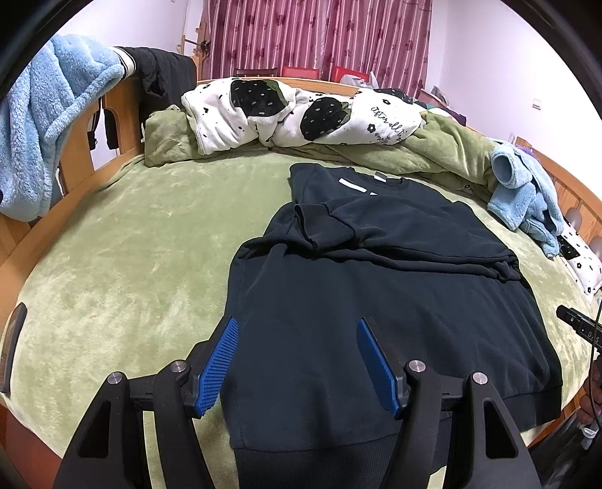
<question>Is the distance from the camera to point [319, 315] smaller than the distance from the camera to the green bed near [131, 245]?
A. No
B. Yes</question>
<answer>B.</answer>
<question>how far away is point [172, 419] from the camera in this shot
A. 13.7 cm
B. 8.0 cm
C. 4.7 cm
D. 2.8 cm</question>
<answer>C.</answer>
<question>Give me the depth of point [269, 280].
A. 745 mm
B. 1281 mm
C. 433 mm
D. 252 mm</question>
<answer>D.</answer>
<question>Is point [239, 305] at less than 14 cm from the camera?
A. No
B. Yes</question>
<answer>A.</answer>
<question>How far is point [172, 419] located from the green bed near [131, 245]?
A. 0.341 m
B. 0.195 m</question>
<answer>A.</answer>
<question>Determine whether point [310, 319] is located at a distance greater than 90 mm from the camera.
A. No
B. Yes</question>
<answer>B.</answer>
